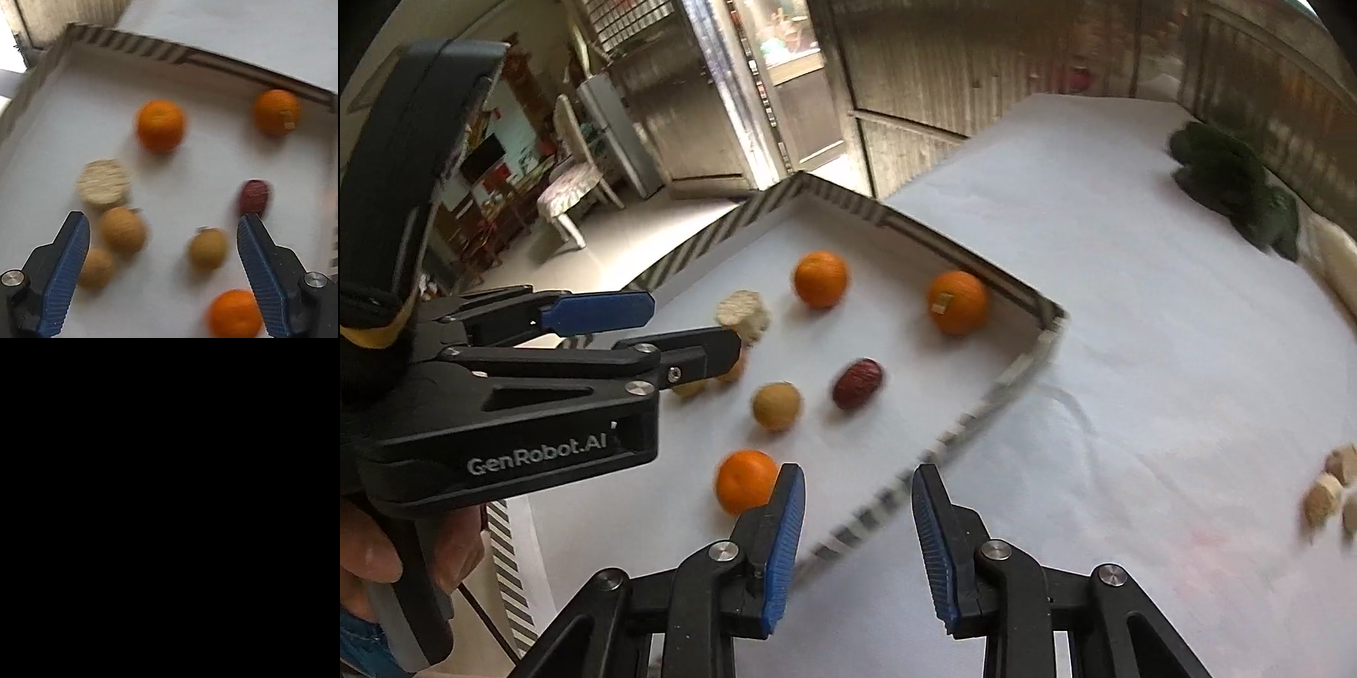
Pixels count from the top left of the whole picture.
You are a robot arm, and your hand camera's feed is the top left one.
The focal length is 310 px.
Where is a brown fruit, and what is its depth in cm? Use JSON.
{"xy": [208, 248], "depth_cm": 15.9}
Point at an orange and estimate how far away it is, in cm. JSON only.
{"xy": [235, 316], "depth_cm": 13.6}
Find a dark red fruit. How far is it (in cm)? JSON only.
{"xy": [255, 196], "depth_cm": 17.5}
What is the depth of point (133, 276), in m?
0.170
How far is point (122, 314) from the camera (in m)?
0.158
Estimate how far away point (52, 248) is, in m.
0.093
